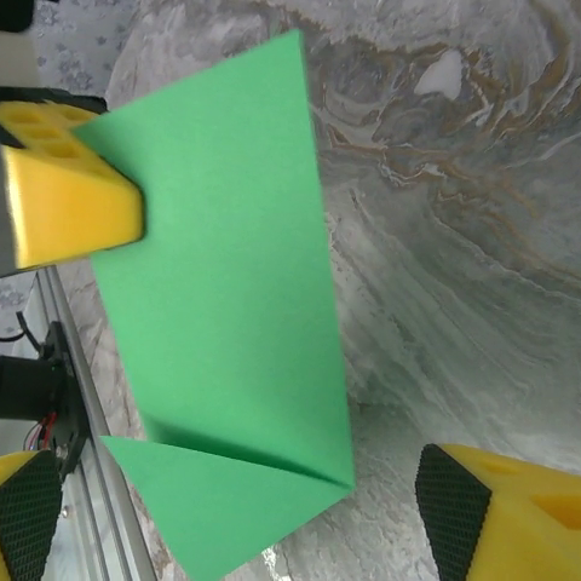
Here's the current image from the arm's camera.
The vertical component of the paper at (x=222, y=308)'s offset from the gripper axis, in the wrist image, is 0.6 inches up.
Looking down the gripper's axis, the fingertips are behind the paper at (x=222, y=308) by 1.6 inches.
